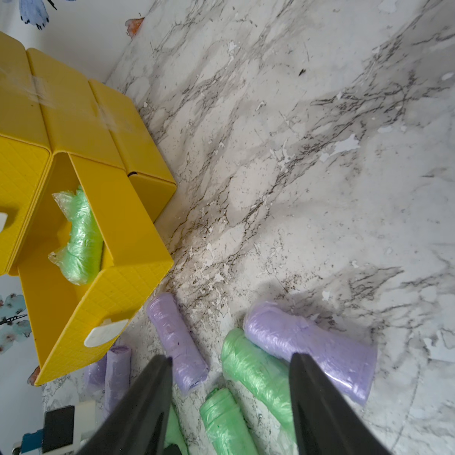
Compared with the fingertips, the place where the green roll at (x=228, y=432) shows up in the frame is lower.
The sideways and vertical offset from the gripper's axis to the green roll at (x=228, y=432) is 0.003 m right and 0.186 m down.
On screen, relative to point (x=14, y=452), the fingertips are higher.
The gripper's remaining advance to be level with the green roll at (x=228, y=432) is 0.074 m.
